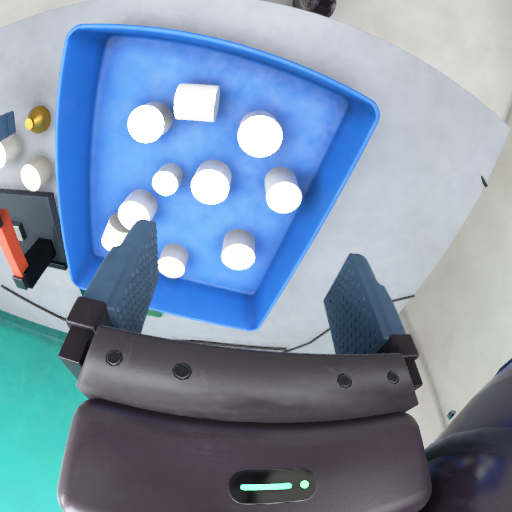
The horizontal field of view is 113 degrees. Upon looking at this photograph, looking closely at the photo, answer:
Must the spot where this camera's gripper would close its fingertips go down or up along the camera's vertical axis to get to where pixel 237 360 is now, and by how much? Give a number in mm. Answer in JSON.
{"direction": "down", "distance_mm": 22}

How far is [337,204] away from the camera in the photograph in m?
0.508

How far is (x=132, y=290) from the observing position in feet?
0.294

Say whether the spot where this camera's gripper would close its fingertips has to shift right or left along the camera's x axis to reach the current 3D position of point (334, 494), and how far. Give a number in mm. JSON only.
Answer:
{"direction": "right", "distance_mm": 20}

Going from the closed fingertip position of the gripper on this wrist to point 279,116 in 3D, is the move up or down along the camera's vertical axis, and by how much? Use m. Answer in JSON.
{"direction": "up", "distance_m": 0.238}

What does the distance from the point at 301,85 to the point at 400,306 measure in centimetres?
70.3

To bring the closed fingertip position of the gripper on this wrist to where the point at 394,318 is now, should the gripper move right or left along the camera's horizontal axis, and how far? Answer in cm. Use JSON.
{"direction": "right", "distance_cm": 6.0}

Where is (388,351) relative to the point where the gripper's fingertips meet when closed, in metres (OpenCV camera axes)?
(0.053, 0.031, -0.046)

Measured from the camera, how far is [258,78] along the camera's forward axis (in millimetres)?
347

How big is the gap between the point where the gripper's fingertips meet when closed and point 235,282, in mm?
512

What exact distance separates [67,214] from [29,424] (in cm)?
92.2

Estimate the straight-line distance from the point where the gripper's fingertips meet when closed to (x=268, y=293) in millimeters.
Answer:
434

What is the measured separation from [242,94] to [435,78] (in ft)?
1.207

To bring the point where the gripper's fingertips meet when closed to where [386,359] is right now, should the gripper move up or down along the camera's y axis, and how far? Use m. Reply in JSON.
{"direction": "down", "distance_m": 0.028}

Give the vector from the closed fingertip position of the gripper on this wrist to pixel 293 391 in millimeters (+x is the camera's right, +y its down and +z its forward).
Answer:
(12, 29, -73)

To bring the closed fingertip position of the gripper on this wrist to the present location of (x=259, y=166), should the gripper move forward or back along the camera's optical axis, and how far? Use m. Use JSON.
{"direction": "forward", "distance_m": 0.318}

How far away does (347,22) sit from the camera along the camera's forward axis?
742mm

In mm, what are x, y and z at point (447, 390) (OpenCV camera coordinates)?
(1234, 866, 1190)

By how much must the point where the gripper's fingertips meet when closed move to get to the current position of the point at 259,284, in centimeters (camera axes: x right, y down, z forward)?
(1.2, 6.5, 50.9)

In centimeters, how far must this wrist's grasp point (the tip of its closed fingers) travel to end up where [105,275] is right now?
7.1
